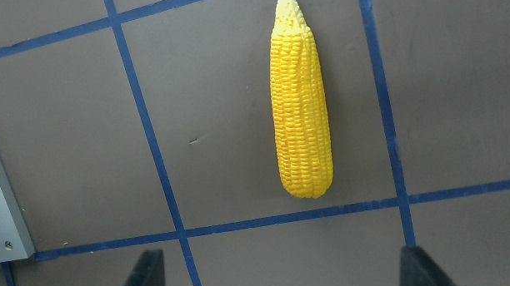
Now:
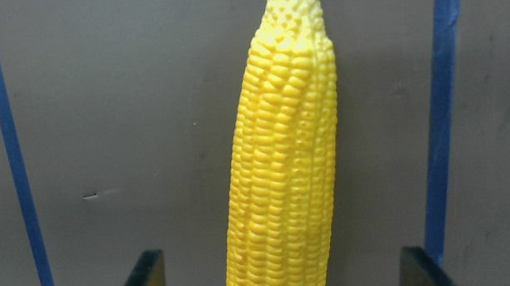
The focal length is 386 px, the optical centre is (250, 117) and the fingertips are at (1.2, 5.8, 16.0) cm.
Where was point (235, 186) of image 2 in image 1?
[275, 108]
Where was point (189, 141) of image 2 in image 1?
[245, 98]
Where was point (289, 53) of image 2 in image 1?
[290, 36]
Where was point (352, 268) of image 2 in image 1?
[348, 153]
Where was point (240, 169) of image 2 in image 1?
[276, 97]
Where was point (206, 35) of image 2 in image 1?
[246, 38]
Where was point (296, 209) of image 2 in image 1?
[307, 111]
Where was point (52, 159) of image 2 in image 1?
[168, 122]
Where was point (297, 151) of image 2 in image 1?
[302, 81]
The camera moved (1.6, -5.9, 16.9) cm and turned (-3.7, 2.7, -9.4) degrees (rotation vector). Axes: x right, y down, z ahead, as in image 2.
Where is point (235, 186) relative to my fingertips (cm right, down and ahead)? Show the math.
Match in image 1: (275, 108)
Lens distortion: small
Without the rotation = (275, 108) rotated by (3.7, -2.7, 9.4) degrees = (260, 86)
Disparity in y = 86 − 186 = -100 px
Pixels from centre = 86 − 117 = -31 px
Depth = (focal length × move down − pixels from centre × move ahead) / disparity = (386 × (-5.9) − (-31) × 16.9) / (-100) = (-2277.4 − (-523.9)) / (-100) = -1753.5 / (-100) = 17.5 cm
Right of the camera = (x − centre x) × depth / focal length = (235 − 250) × 17.5 / 386 = -0.7 cm
Down from the camera = (y − centre y) × depth / focal length = (186 − 117) × 17.5 / 386 = 3.1 cm
From the fingertips = (right, down, depth) − fingertips = (-0.7, 3.1, 17.5) − (1.2, 5.8, 16.0) = (-1.9, -2.7, 1.5) cm
Between the fingers? no
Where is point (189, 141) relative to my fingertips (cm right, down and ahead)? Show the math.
Match in image 1: (245, 98)
Lens distortion: small
Without the rotation = (245, 98) rotated by (3.7, -2.7, 9.4) degrees = (232, 71)
Disparity in y = 71 − 141 = -70 px
Pixels from centre = 71 − 117 = -46 px
Depth = (focal length × move down − pixels from centre × move ahead) / disparity = (386 × (-5.9) − (-46) × 16.9) / (-70) = (-2277.4 − (-777.4)) / (-70) = -1500 / (-70) = 21.4 cm
Right of the camera = (x − centre x) × depth / focal length = (189 − 250) × 21.4 / 386 = -3.4 cm
Down from the camera = (y − centre y) × depth / focal length = (141 − 117) × 21.4 / 386 = 1.3 cm
From the fingertips = (right, down, depth) − fingertips = (-3.4, 1.3, 21.4) − (1.2, 5.8, 16.0) = (-4.6, -4.5, 5.4) cm
Between the fingers? no
